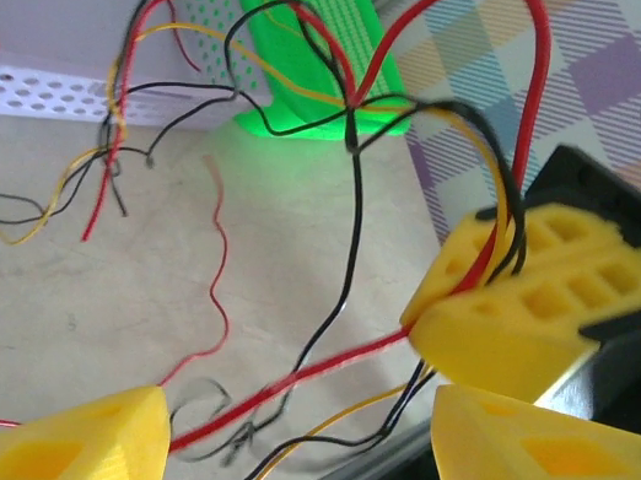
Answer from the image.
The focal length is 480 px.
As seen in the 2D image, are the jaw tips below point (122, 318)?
yes
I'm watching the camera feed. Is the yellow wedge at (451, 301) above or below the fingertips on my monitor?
above
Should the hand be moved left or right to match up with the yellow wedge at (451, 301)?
right
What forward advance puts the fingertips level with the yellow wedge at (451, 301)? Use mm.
30
